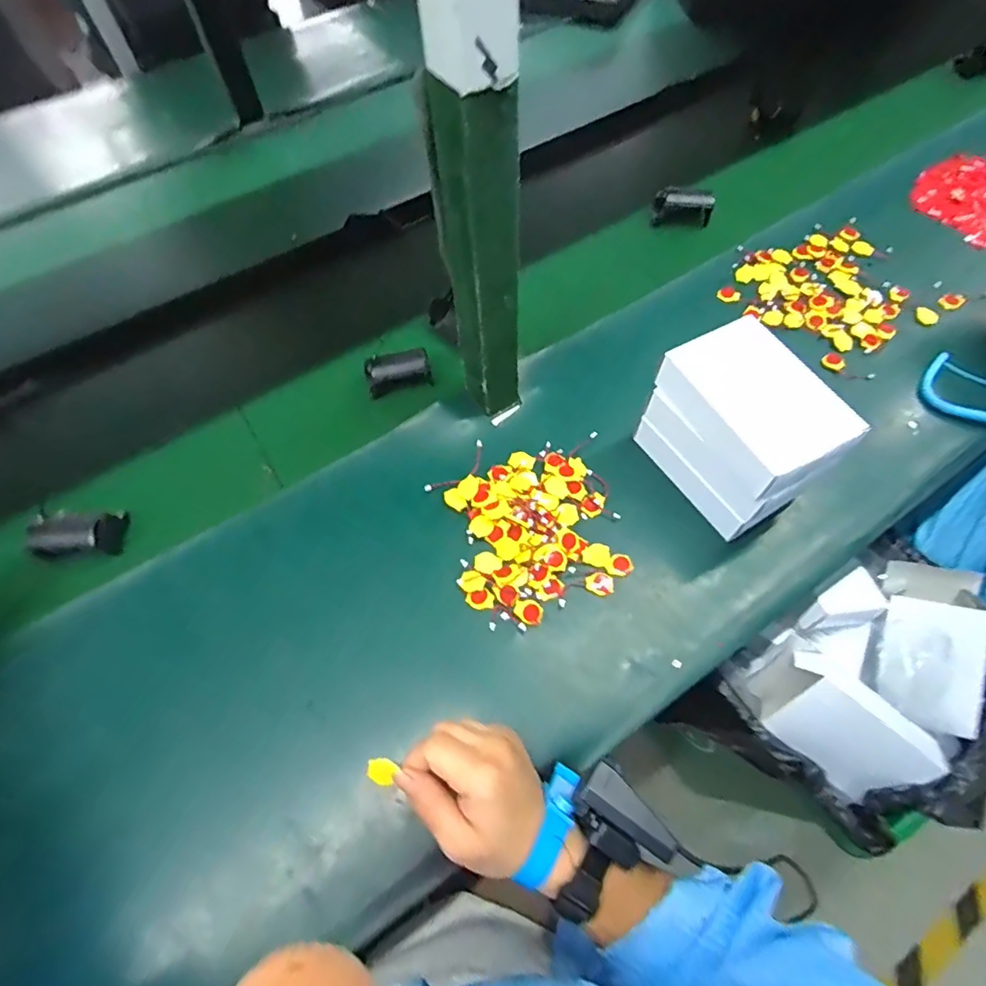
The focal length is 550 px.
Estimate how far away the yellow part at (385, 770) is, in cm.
37.8
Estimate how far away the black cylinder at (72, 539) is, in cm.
51.6
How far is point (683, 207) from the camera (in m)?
0.707
